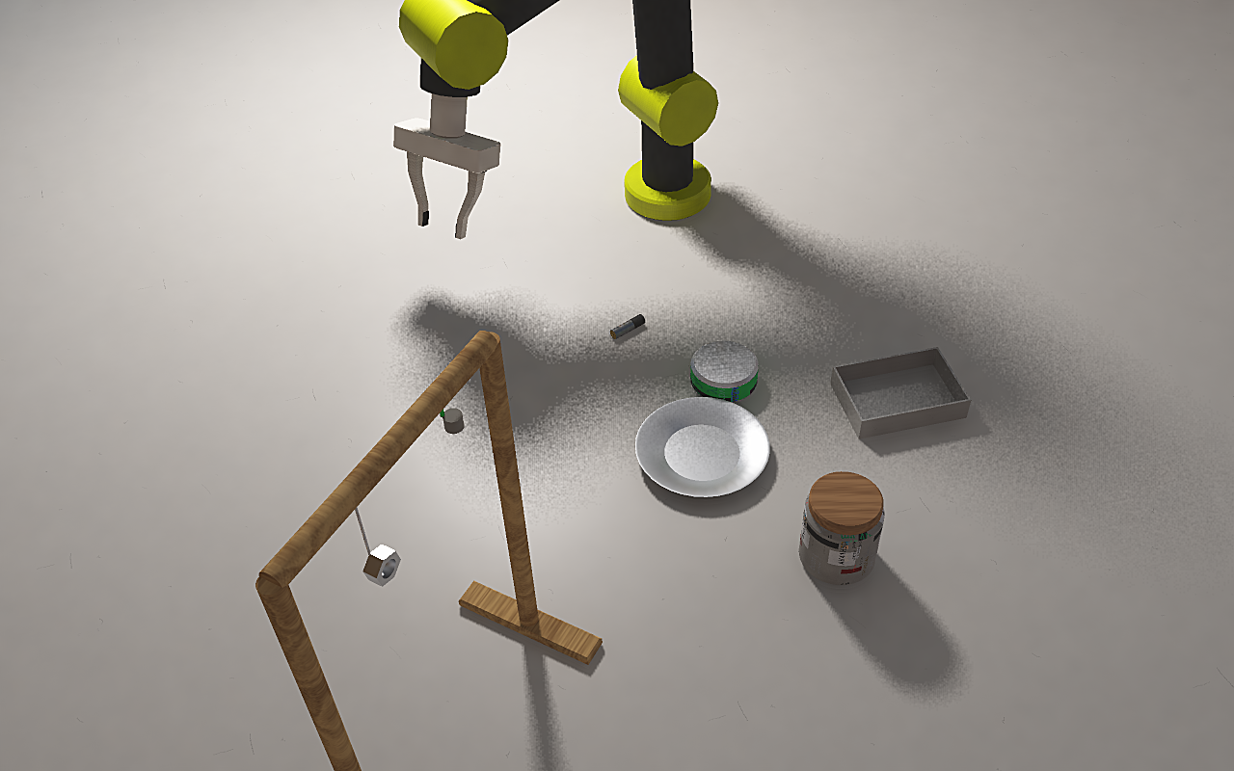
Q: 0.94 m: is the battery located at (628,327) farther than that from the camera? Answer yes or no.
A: yes
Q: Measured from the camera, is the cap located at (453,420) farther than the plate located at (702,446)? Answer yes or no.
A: no
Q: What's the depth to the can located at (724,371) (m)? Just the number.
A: 1.5
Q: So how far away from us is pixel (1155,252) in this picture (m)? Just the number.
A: 1.6
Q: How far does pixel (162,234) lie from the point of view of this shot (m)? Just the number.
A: 1.7
